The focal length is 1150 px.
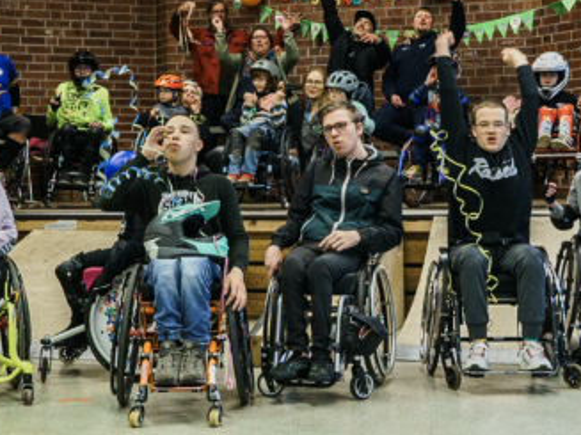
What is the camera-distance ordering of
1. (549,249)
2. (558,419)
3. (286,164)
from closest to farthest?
(558,419) → (549,249) → (286,164)

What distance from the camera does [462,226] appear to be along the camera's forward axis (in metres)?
5.10

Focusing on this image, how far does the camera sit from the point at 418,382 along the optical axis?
5.25 metres

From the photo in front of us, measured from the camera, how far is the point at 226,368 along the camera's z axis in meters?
4.57

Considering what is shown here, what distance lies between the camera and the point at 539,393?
16.3 feet

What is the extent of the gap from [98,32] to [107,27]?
0.32 ft

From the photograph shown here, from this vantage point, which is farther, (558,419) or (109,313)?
(109,313)

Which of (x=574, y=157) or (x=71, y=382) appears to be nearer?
(x=71, y=382)

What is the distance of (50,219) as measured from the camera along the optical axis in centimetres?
764

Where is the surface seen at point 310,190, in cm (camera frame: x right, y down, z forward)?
(8, -12, 497)

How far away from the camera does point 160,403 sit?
4.75 m

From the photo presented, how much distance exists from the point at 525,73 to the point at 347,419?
6.00 ft

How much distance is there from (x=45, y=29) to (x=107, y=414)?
251 inches

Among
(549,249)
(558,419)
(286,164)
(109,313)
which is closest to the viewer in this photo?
(558,419)

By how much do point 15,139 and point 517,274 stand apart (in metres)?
4.48

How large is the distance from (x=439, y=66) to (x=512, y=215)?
75 cm

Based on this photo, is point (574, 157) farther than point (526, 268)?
Yes

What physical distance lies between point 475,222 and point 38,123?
5.77 meters

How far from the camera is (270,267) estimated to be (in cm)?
476

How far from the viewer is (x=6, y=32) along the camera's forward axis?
10.1 metres

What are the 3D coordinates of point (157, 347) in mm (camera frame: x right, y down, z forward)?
(-515, 500, 4466)

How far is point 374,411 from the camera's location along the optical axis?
14.9 feet

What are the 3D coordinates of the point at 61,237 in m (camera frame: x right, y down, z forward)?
(-1.39, 0.12, 7.00)
